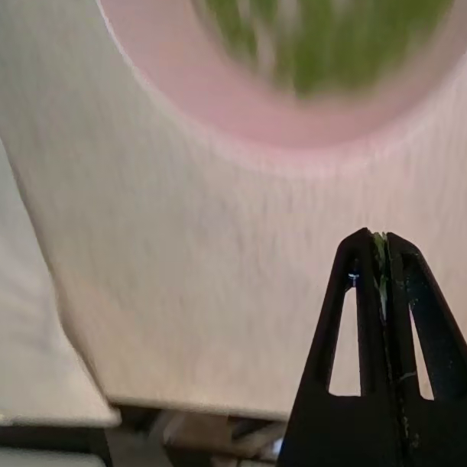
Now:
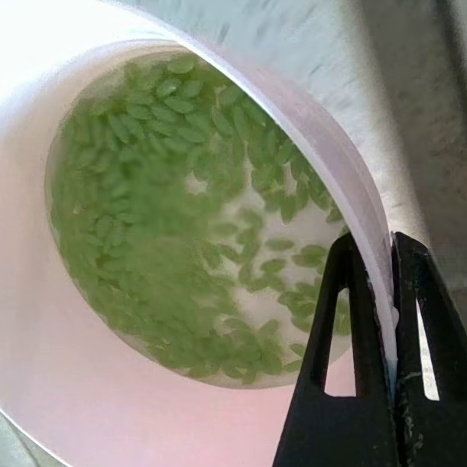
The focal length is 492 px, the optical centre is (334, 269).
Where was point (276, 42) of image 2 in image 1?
out of view
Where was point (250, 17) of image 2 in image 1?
out of view
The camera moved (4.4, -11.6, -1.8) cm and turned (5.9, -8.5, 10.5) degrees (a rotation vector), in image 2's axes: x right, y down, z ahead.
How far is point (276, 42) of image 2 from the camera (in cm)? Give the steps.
In image 1: out of view, so can't triangulate
Depth by eye ≈ 15.5 cm
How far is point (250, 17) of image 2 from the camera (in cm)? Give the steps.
In image 1: out of view, so can't triangulate
Depth by eye ≈ 15.2 cm
